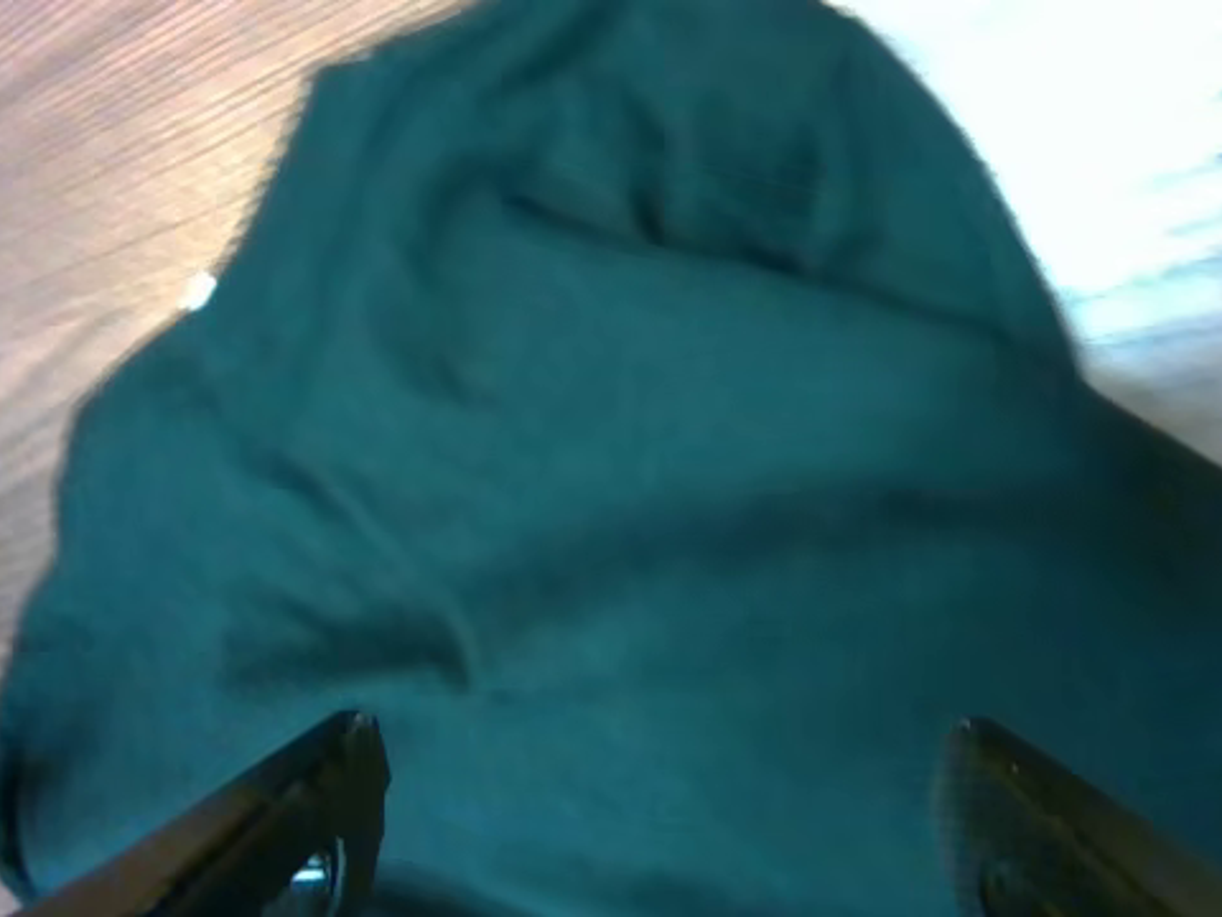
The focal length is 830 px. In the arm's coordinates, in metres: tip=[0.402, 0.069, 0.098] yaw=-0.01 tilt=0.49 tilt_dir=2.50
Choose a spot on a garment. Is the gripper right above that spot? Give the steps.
Garment: at (617, 469)
Spot straight below the gripper: (839, 545)
Error right in the image ≈ -0.057 m
Error up in the image ≈ 0.013 m
Image right, in the arm's axes = (cos(yaw), sin(yaw)) = (cos(-0.01), sin(-0.01)) = (1.000, -0.010)
Image up, in the arm's axes = (-sin(yaw), cos(yaw)) = (0.010, 1.000)
Move = error right * image right + error up * image up = -0.057 * (1.000, -0.010) + 0.013 * (0.010, 1.000) = (-0.057, 0.014) m
New position = tip + move = (0.402, 0.069) + (-0.057, 0.014) = (0.345, 0.083) m
Length of the move = sqrt((-0.057)^2 + 0.014^2) = 0.059 m
Lined up (within 0.02 m)? 0.059 >= 0.02, so no
